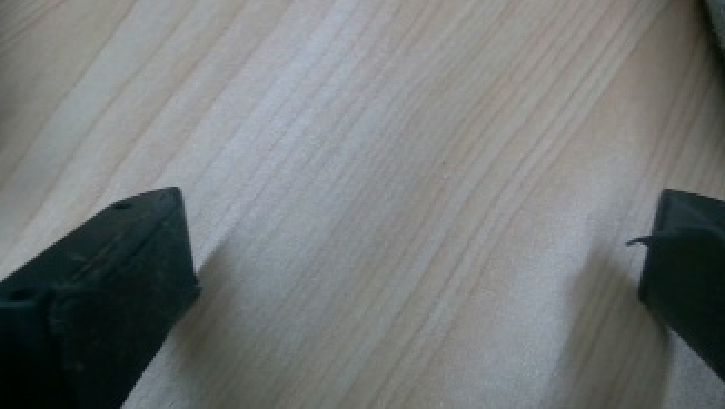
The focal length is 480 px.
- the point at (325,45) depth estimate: 12.2 cm
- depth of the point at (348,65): 11.9 cm
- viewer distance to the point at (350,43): 12.2 cm
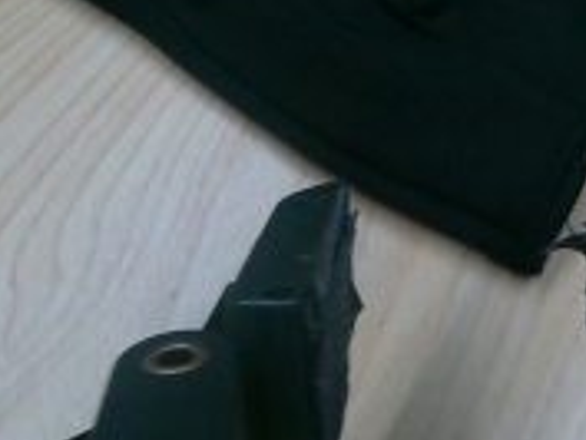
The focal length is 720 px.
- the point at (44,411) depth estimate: 13.9 cm
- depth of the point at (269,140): 16.6 cm
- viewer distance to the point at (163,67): 17.7 cm
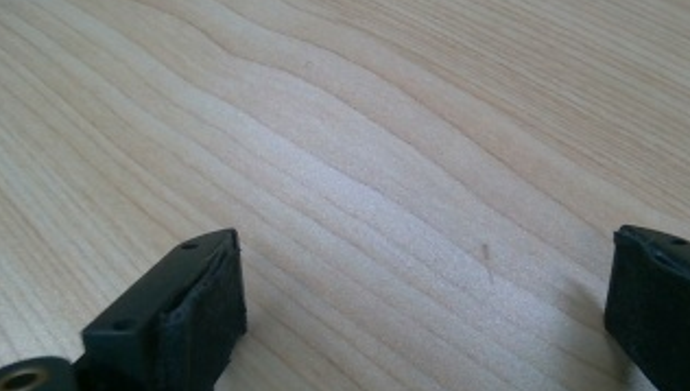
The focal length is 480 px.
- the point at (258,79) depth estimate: 14.1 cm
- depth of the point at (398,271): 10.7 cm
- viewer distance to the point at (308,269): 10.9 cm
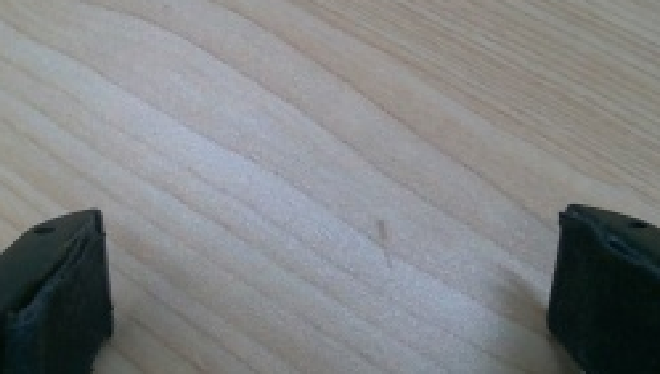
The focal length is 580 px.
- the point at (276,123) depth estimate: 12.3 cm
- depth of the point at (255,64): 13.1 cm
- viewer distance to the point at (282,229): 11.1 cm
